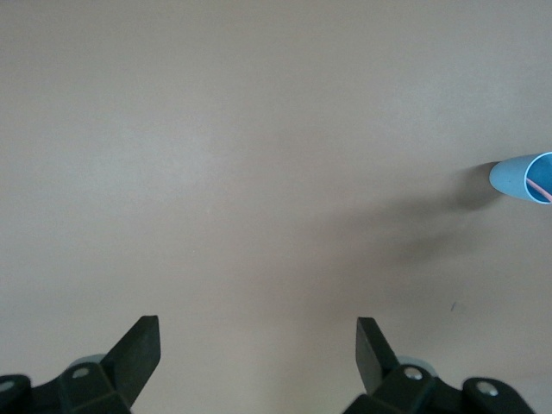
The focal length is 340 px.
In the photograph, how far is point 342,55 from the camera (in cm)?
56.6

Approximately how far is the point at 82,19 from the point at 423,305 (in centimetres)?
78.2

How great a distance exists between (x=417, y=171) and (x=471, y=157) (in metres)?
0.10

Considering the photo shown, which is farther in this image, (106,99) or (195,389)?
(195,389)

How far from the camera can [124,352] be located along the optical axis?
11.9 centimetres

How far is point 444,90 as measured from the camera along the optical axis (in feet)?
1.88

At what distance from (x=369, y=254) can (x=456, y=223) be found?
0.548ft

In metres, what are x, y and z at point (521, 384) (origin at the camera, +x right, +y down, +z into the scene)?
(0.470, 0.336, 0.642)

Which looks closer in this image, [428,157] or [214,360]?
[428,157]

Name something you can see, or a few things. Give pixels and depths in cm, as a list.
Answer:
- blue cup (517, 178): 51.5 cm

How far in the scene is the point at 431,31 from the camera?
562mm

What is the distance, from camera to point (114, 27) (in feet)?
1.83

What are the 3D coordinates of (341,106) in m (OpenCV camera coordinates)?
(0.109, -0.180, 0.576)

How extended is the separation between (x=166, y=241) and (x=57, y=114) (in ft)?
0.95

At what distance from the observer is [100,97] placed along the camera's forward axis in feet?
1.87

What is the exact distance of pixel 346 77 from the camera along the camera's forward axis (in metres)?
0.57

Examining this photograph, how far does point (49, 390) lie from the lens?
10.3cm
